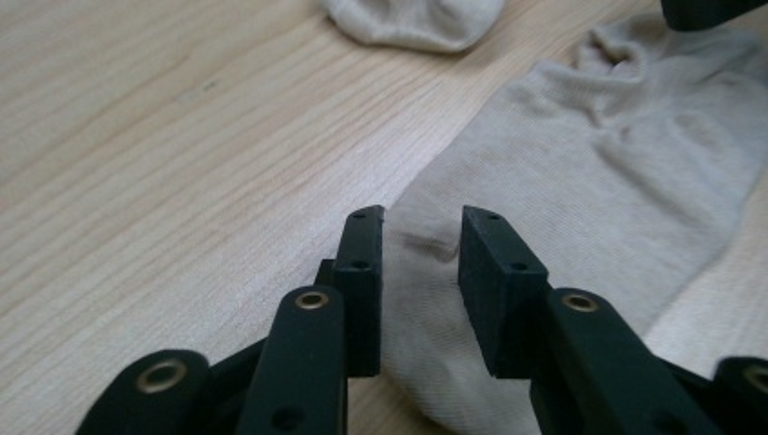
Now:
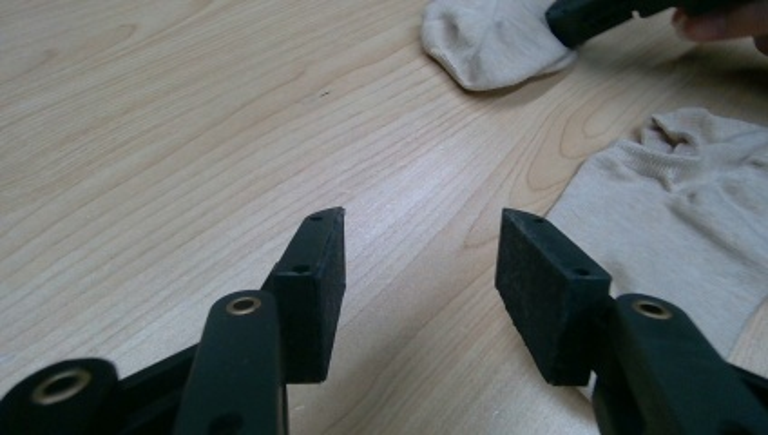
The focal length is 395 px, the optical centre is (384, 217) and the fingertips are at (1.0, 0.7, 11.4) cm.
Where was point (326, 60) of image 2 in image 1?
[220, 36]
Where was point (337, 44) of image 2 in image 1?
[236, 12]
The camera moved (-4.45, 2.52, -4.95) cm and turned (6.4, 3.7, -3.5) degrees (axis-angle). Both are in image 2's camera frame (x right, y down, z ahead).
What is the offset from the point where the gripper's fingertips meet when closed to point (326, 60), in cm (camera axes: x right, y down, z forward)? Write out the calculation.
Match in image 1: (220, 36)
Lens distortion: small
Without the rotation = (220, 36) rotated by (-6.4, -3.7, 3.5) degrees = (207, 73)
Disparity in x = 207 - 326 = -119 px
Pixels from centre = 207 - 384 = -177 px
Depth = (focal length × move right - pixels from centre × move ahead) / disparity = (395 × (-4.45) - (-177) × (-4.95)) / (-119) = (-1757.75 - 876.15) / (-119) = -2633.9 / (-119) = 22.1 cm
Right of the camera = (x - centre x) × depth / focal length = (326 - 384) × 22.1 / 395 = -3.2 cm
Down from the camera = (y - centre y) × depth / focal length = (60 - 217) × 22.1 / 395 = -8.8 cm
From the fingertips = (right, down, depth) - fingertips = (-3.2, -8.8, 22.1) - (1.0, 0.7, 11.4) = (-4.2, -9.5, 10.7) cm
Between the fingers? no
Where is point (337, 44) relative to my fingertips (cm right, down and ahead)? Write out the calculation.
Match in image 1: (236, 12)
Lens distortion: small
Without the rotation = (236, 12) rotated by (-6.4, -3.7, 3.5) degrees = (226, 52)
Disparity in x = 226 - 337 = -111 px
Pixels from centre = 226 - 384 = -158 px
Depth = (focal length × move right - pixels from centre × move ahead) / disparity = (395 × (-4.45) - (-158) × (-4.95)) / (-111) = (-1757.75 - 782.1) / (-111) = -2539.85 / (-111) = 22.9 cm
Right of the camera = (x - centre x) × depth / focal length = (337 - 384) × 22.9 / 395 = -2.7 cm
Down from the camera = (y - centre y) × depth / focal length = (44 - 217) × 22.9 / 395 = -10.0 cm
From the fingertips = (right, down, depth) - fingertips = (-2.7, -10.0, 22.9) - (1.0, 0.7, 11.4) = (-3.7, -10.7, 11.5) cm
Between the fingers? no
